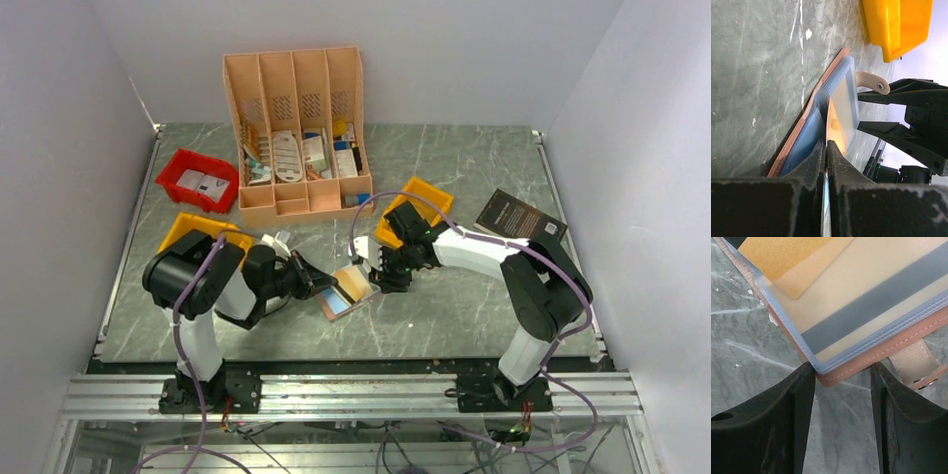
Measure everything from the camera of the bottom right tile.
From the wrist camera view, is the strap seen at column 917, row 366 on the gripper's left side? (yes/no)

No.

